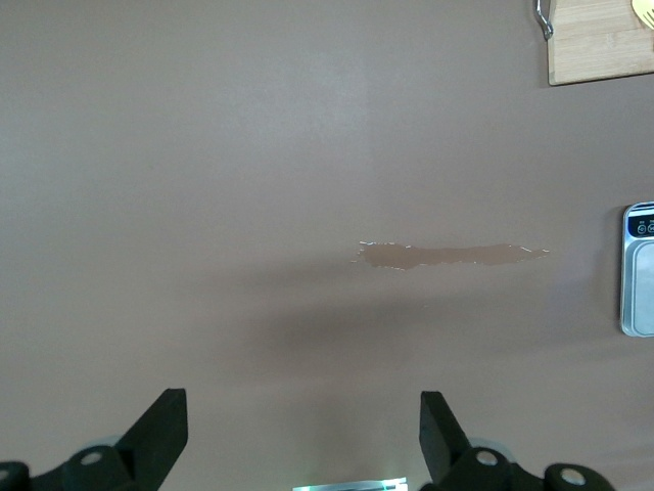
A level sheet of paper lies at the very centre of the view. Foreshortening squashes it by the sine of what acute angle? roughly 79°
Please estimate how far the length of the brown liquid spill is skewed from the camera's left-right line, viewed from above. roughly 1°
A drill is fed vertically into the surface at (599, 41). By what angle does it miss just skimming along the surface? roughly 89°
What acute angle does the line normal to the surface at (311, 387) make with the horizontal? roughly 90°
